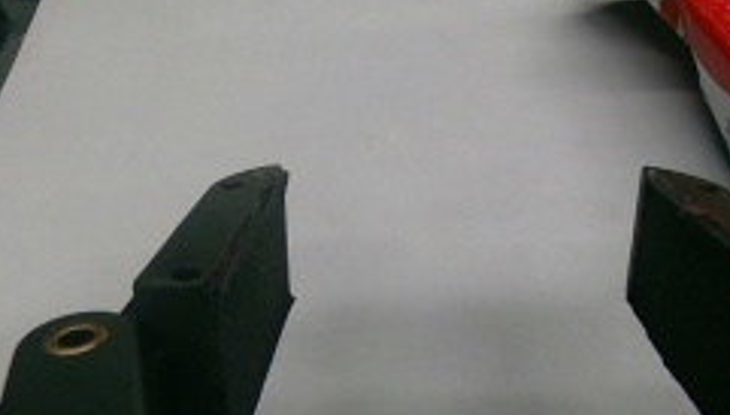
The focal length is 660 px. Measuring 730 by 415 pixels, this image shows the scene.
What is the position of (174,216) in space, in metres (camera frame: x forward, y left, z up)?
(0.146, 0.042, -0.002)

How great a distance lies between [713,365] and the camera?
7.1 centimetres

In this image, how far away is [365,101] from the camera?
6.49 inches

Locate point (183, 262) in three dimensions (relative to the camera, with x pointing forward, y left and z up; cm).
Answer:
(7.4, 2.0, -0.6)

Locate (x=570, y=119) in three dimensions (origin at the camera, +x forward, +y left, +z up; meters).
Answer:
(0.158, -0.051, 0.022)

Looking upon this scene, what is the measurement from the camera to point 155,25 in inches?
7.42

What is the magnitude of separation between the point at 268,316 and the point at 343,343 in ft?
0.13

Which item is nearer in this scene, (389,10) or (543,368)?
(543,368)

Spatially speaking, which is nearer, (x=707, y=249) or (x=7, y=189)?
(x=707, y=249)

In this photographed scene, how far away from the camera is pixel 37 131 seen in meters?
0.16

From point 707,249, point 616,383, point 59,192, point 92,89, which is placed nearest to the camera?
point 707,249

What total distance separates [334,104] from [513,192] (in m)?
0.05

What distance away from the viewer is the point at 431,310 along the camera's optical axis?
5.05 inches

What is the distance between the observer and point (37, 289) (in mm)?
136

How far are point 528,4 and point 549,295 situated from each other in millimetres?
96

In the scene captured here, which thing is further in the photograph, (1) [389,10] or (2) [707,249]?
(1) [389,10]

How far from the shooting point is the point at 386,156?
0.15 metres

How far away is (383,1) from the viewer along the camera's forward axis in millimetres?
191

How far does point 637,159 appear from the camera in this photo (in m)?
0.15

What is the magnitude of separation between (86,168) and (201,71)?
4.0 cm

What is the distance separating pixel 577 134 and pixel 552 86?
0.02 metres

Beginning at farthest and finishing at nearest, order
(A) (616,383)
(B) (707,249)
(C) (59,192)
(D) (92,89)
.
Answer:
(D) (92,89), (C) (59,192), (A) (616,383), (B) (707,249)
